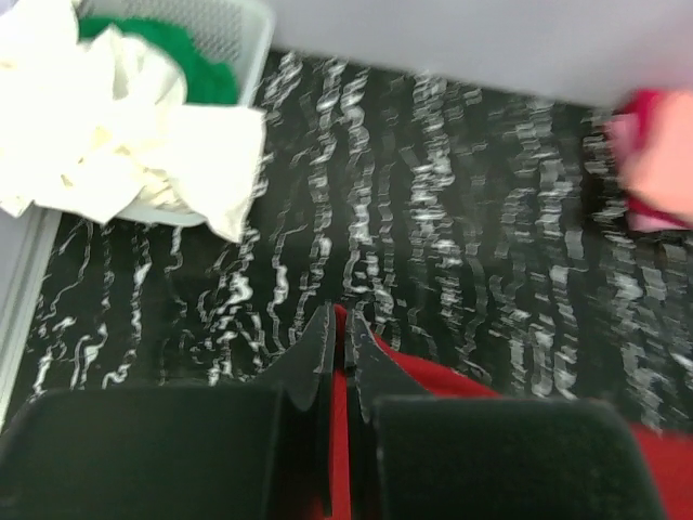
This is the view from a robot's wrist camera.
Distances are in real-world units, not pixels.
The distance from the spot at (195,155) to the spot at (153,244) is 0.149 meters.
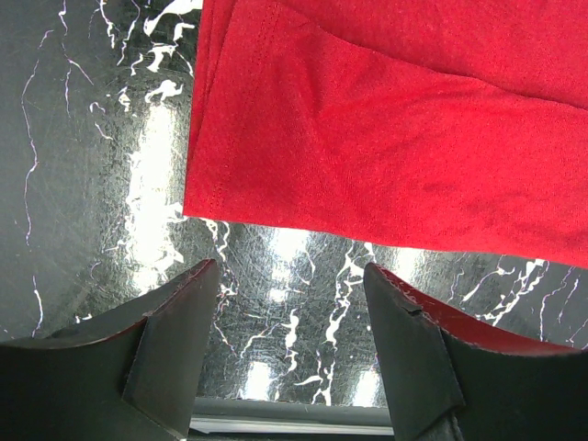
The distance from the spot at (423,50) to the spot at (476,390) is 0.224 meters.
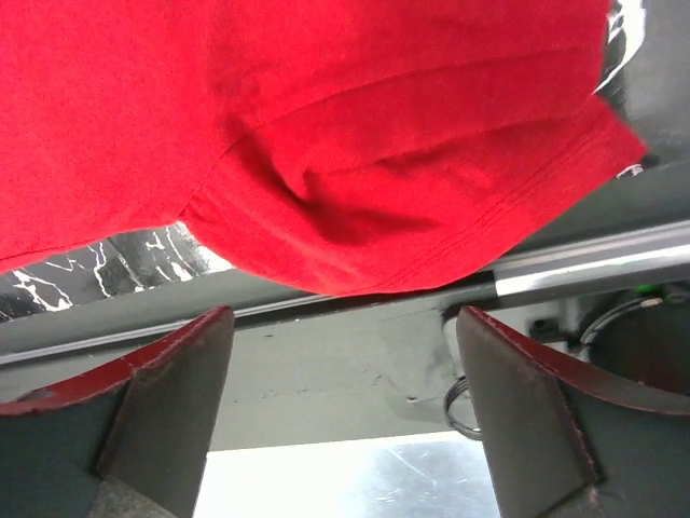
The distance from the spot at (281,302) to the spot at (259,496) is 0.236 meters.
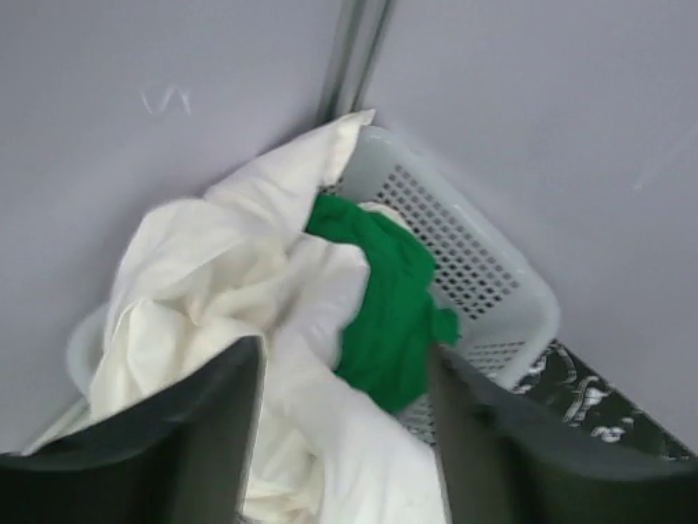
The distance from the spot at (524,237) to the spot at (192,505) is 0.458 meters.
